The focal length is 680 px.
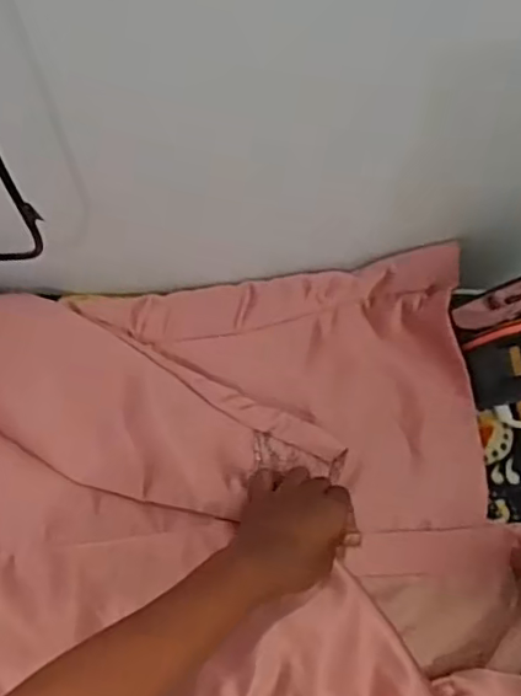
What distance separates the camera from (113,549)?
1.982 feet

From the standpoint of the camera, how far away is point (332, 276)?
704 mm

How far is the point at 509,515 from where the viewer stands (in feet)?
2.220

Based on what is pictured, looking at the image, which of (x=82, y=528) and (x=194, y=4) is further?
(x=82, y=528)

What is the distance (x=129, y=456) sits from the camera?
63.4 centimetres

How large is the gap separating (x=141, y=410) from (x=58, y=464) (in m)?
0.094

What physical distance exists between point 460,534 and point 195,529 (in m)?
0.251

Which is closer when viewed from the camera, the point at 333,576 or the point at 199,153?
the point at 199,153

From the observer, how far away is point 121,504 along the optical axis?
2.040 feet

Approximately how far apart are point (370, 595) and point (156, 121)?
0.442 metres

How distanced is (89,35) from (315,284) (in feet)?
1.027

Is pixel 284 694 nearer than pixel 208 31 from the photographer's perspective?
No

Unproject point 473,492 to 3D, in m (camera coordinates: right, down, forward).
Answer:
(0.206, 0.144, 0.674)

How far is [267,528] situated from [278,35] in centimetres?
36.3

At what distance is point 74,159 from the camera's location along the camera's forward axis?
508 millimetres

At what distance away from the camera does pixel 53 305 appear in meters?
0.653

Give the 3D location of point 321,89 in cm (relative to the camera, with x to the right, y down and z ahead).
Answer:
(4.1, -18.1, 53.6)

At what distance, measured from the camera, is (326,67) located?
53.4 cm

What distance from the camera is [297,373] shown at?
707 millimetres

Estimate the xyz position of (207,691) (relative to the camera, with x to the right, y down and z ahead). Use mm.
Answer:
(-47, 310, 575)

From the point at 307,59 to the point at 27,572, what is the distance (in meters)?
0.471
